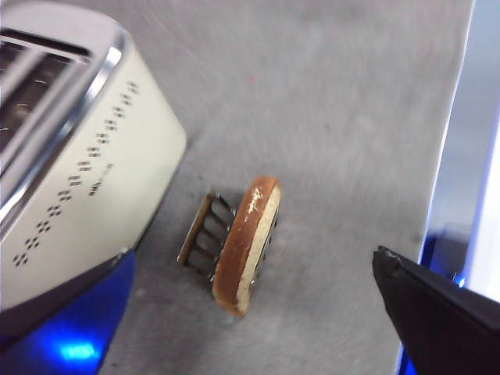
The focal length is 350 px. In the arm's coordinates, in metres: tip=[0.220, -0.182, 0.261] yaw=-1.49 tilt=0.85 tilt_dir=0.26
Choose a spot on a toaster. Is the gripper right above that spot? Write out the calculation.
Toaster: pixel (92, 137)
Spot straight below the gripper: (310, 335)
Error right in the image ≈ -0.151 m
Error up in the image ≈ 0.136 m
Image right, in the arm's axes = (cos(yaw), sin(yaw)) = (cos(-1.49), sin(-1.49)) = (0.081, -0.997)
Image up, in the arm's axes = (-sin(yaw), cos(yaw)) = (0.997, 0.081)
Move = error right × image right + error up × image up = -0.151 × (0.081, -0.997) + 0.136 × (0.997, 0.081) = (0.123, 0.162) m
Goal = tip + move = (0.220, -0.182) + (0.123, 0.162) = (0.343, -0.020) m
Distance to move = √(0.123² + 0.162²) = 0.203 m
Lined up (within 0.02 m)? 0.203 ≥ 0.02, so no
